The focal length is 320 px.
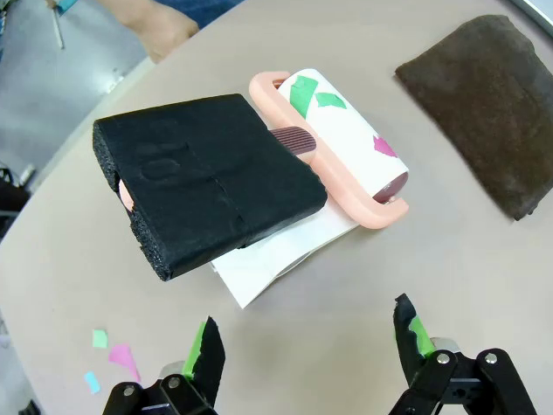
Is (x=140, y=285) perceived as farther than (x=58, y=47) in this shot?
No

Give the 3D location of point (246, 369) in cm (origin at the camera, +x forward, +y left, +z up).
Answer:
(23.1, 2.4, -13.0)

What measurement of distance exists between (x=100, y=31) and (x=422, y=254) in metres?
1.57

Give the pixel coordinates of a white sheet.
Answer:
(266, 265)

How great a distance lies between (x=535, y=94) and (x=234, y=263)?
312 mm

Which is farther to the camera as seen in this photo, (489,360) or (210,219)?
(210,219)

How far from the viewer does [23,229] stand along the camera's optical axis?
309 mm

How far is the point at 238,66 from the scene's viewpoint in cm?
29.0

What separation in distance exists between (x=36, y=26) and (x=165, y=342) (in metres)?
2.10

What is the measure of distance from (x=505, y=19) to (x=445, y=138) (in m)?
0.18

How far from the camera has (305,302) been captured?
23.4 cm

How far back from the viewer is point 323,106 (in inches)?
7.86

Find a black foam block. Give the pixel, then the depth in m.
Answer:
(205,185), 0.128 m

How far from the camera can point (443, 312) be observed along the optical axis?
212mm

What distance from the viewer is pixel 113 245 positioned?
276 millimetres

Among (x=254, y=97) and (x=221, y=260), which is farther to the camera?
(x=221, y=260)

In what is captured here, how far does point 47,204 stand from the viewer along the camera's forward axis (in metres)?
0.31

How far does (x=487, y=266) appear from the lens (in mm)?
211

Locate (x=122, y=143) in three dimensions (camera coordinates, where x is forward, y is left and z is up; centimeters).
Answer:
(12.5, 6.7, 2.8)
